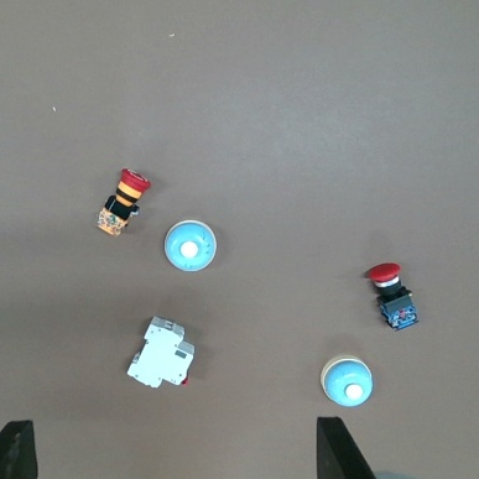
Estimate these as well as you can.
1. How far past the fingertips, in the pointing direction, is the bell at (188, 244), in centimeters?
roughly 40.8 cm
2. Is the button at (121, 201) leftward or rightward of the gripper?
left
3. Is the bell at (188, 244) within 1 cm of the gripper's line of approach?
no
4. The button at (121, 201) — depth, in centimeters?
roughly 57.2 cm
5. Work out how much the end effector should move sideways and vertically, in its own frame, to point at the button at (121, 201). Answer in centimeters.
left 8.7 cm, then up 7.4 cm
